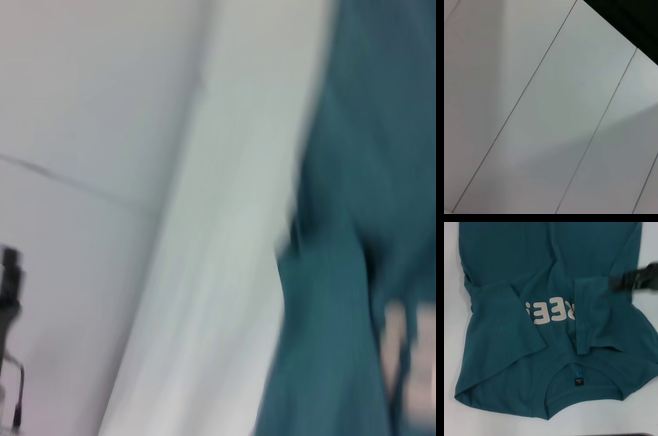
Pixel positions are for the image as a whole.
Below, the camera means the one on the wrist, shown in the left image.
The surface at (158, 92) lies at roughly 91.8 cm from the camera.
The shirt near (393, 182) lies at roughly 42.3 cm from the camera.
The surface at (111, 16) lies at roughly 86.8 cm from the camera.
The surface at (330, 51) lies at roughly 54.5 cm from the camera.
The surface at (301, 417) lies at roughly 42.5 cm from the camera.
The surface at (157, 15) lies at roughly 90.2 cm from the camera.
